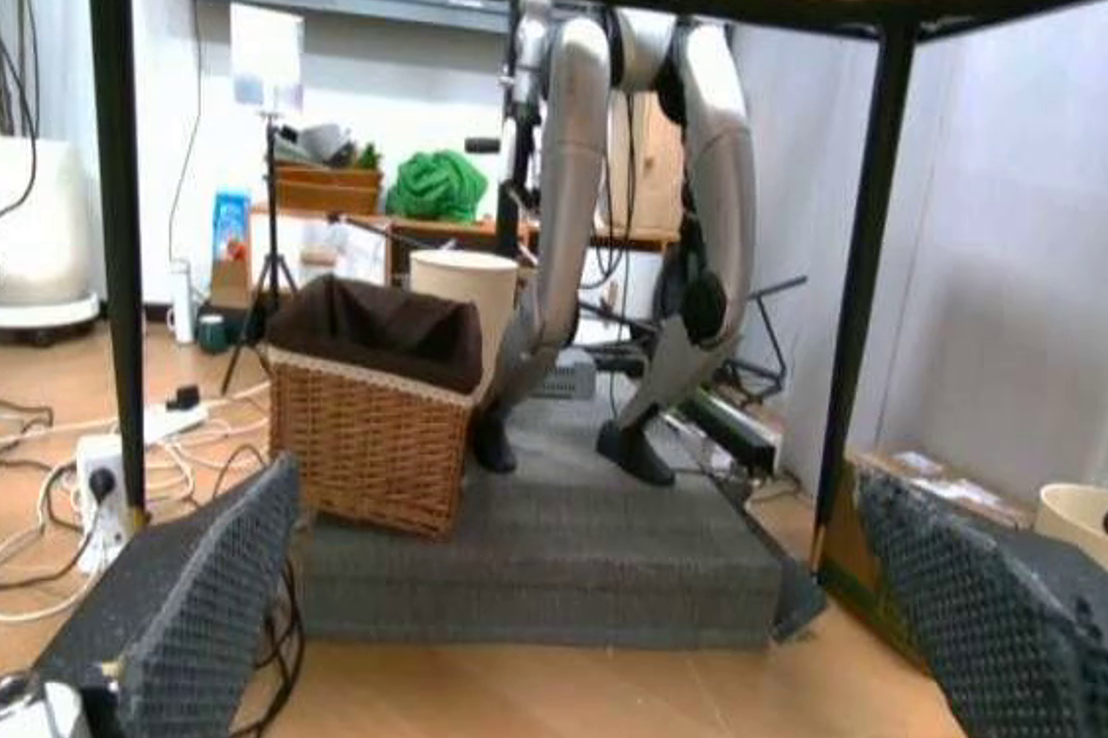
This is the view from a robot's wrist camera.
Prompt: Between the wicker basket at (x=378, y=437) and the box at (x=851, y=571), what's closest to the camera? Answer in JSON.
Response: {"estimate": "wicker basket"}

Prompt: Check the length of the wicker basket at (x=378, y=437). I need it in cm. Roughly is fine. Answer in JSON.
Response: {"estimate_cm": 29}

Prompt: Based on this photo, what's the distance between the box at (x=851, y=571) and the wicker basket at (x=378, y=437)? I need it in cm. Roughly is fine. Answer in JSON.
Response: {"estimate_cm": 87}

